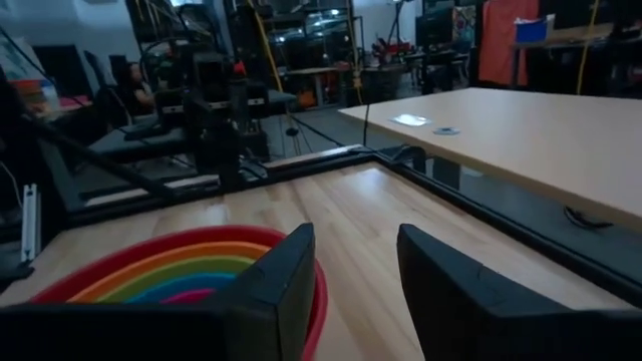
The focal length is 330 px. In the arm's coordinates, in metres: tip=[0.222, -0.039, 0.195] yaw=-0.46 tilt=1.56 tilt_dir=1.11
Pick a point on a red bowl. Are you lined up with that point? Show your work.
Red bowl: pixel (262, 236)
Going straight down, the gripper lands: below the image
Offset right in the image ≈ -0.088 m
Offset up in the image ≈ 0.204 m
Image right, in the arm's axes = (cos(yaw), sin(yaw)) = (cos(-0.46), sin(-0.46)) = (0.896, -0.444)
Image up, in the arm's axes = (-sin(yaw), cos(yaw)) = (0.444, 0.896)
Move = offset right * image right + offset up * image up = -0.088 * (0.896, -0.444) + 0.204 * (0.444, 0.896) = (0.012, 0.222) m
Goal = tip + move = (0.222, -0.039) + (0.012, 0.222) = (0.234, 0.183) m
Length of the move = sqrt(0.012^2 + 0.222^2) = 0.222 m
Lined up (within 0.02 m)? 0.222 >= 0.02, so no
